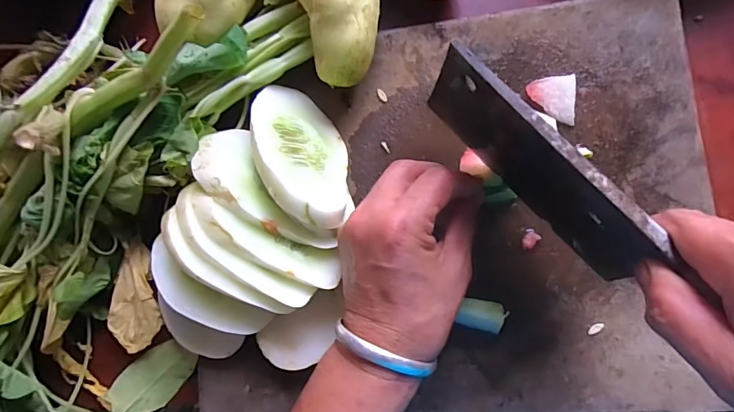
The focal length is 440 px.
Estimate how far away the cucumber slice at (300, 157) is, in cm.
29.2
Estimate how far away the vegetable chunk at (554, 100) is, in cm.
30.1
